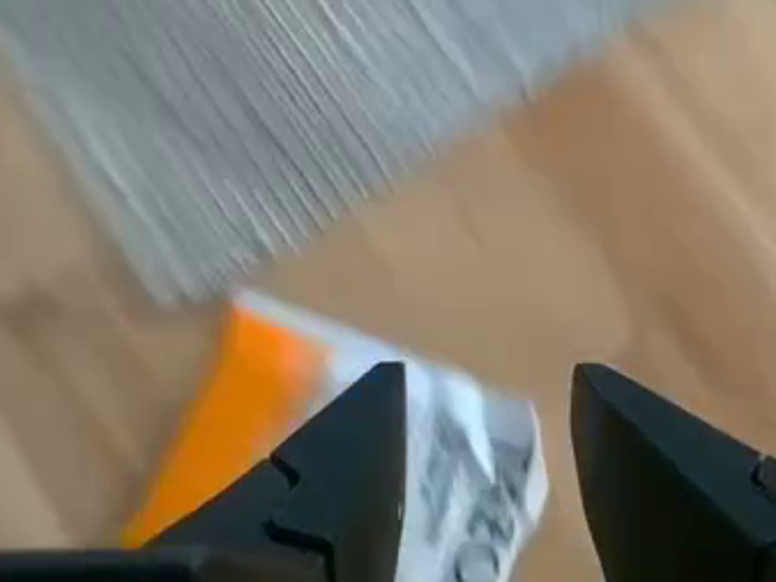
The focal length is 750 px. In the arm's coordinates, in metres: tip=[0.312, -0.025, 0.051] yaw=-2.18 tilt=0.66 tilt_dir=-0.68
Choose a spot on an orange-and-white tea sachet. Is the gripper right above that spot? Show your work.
Orange-and-white tea sachet: pixel (452, 498)
Spot straight below the gripper: (462, 427)
Offset right in the image ~ -0.002 m
Offset up in the image ~ -0.015 m
Image right, in the arm's axes = (cos(yaw), sin(yaw)) = (cos(-2.18), sin(-2.18)) = (-0.572, -0.820)
Image up, in the arm's axes = (-sin(yaw), cos(yaw)) = (0.820, -0.572)
Move = offset right * image right + offset up * image up = -0.002 * (-0.572, -0.820) + (-0.015) * (0.820, -0.572) = (-0.011, 0.010) m
Target = tip + move = (0.312, -0.025) + (-0.011, 0.010) = (0.301, -0.015) m
Length of the move = sqrt((-0.011)**2 + 0.010**2) = 0.015 m
Lined up (within 0.02 m)? 0.015 < 0.02, so yes
